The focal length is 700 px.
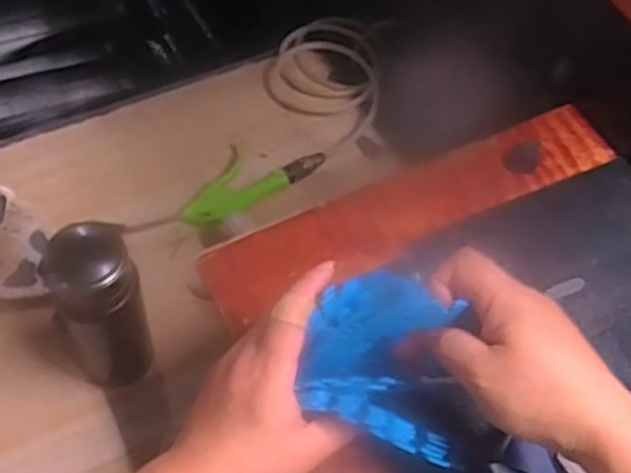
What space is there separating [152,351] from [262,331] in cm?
35.2

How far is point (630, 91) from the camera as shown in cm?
62.0

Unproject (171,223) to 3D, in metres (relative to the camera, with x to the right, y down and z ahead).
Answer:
(-0.166, -0.014, 0.794)

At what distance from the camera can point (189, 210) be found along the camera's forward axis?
31.25 inches

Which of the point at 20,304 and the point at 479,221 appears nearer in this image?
the point at 479,221

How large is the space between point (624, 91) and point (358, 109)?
37.1 cm

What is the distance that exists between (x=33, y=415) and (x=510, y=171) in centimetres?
50.4

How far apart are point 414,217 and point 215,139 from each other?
0.411 meters

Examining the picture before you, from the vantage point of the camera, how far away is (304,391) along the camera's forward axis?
1.296ft

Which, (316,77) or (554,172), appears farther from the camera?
(316,77)

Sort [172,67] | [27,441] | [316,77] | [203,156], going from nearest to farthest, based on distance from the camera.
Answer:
[27,441], [203,156], [316,77], [172,67]

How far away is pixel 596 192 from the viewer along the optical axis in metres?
0.574

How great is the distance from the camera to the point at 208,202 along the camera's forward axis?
2.625 feet

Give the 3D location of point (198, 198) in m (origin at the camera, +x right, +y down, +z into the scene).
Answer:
(-0.136, -0.044, 0.804)

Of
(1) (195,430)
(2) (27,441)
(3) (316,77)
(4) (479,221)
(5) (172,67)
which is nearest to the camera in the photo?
(1) (195,430)

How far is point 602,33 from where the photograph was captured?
619 millimetres

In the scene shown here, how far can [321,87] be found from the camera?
938 mm

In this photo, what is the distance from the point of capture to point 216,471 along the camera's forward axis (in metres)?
0.365

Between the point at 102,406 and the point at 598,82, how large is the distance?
1.815 ft

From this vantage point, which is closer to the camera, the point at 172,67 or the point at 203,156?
the point at 203,156

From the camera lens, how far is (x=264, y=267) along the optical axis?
494 mm

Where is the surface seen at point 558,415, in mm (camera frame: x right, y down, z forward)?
(110, 82, 330)

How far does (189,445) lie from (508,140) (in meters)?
0.363
